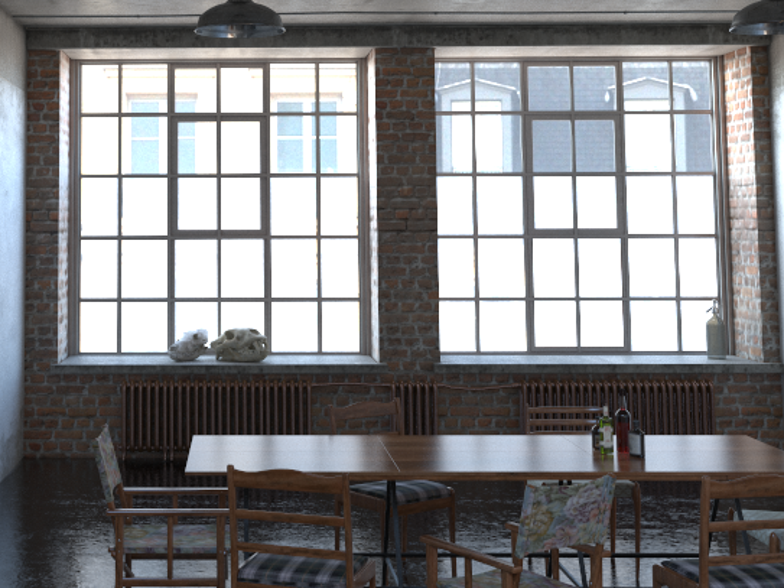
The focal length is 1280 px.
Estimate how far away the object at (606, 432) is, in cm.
665.7
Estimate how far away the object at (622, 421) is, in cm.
669.9
